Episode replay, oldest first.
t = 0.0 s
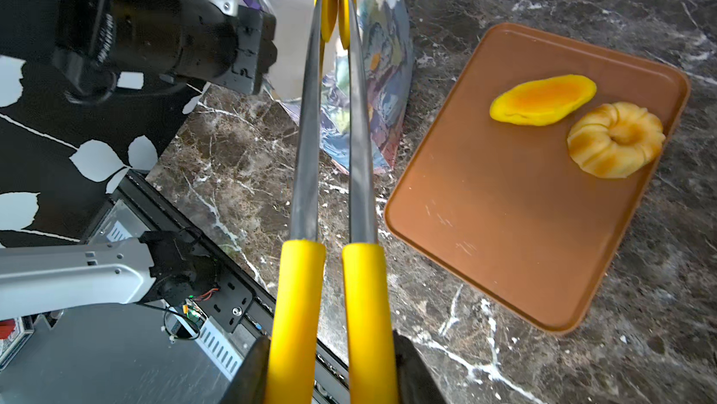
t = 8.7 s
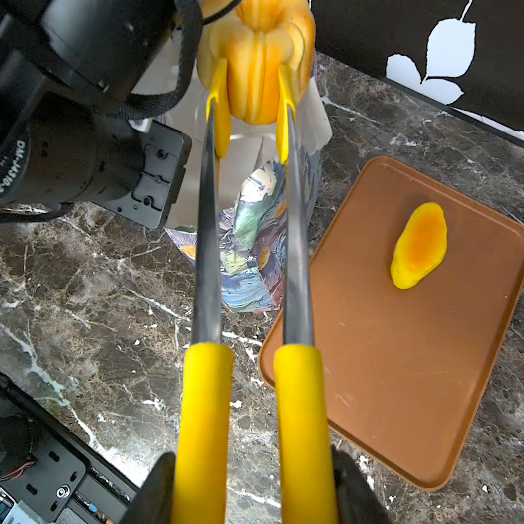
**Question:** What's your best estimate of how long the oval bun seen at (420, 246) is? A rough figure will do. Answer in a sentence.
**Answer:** Tip to tip, the oval bun seen at (420, 246) measures about 12 centimetres.

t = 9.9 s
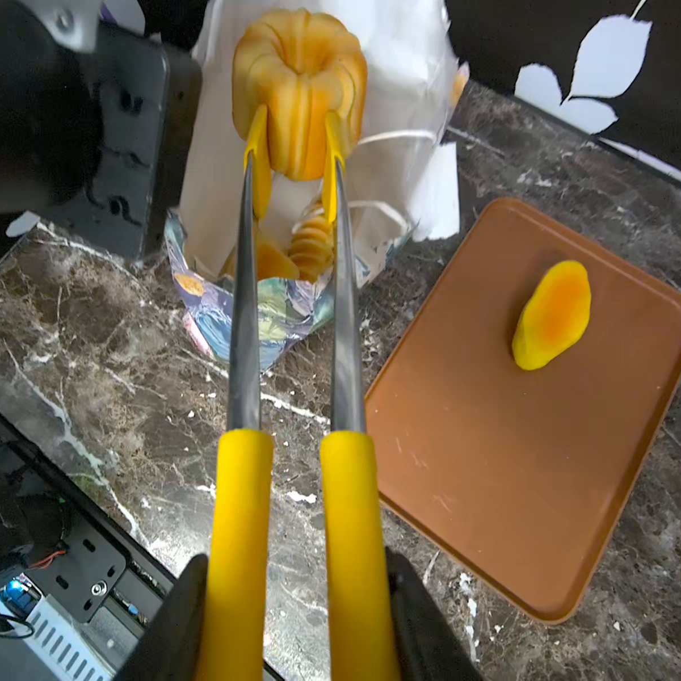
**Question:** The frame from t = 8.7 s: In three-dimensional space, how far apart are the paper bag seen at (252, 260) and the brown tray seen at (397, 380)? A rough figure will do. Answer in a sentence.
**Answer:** The paper bag seen at (252, 260) and the brown tray seen at (397, 380) sit about 27 centimetres from each other.

